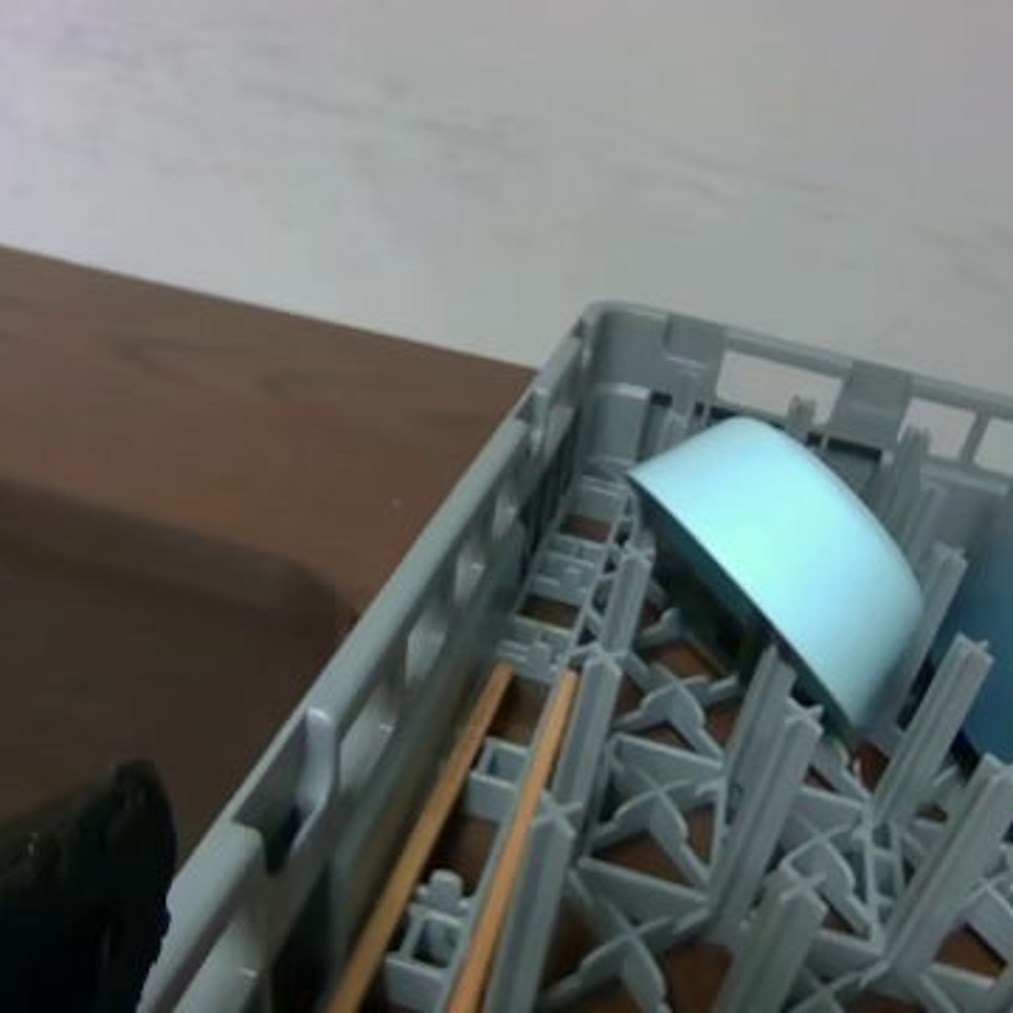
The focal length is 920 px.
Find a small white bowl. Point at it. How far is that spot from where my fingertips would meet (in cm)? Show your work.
Where the fingertips would meet: at (594, 838), depth: about 9.5 cm
Small white bowl: at (758, 516), depth: about 28.0 cm
Forward = object depth - fingertip depth = 28.0 - 9.5 = 18.5 cm
Right of the fingertips: about 5.0 cm
Down from the fingertips: about -3.1 cm
Total distance = sqrt(forward^2 + right^2 + down^2) = sqrt(18.5^2 + 5.0^2 + (-3.1)^2) = 19.4 cm
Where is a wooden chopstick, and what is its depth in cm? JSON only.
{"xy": [395, 899], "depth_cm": 24.7}
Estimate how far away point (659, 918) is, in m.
0.27
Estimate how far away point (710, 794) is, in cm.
30.7
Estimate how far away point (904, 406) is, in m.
0.46
